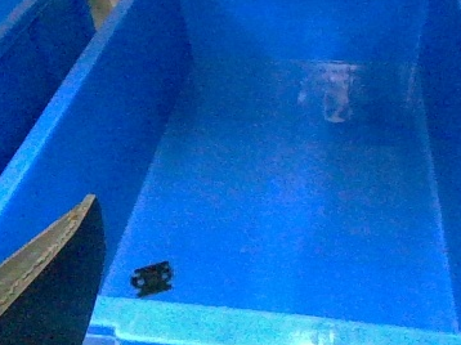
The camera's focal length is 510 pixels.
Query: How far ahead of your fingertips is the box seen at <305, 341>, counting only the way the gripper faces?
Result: 0.079 metres
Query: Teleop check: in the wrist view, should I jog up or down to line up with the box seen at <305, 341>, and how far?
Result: down: 0.151 metres
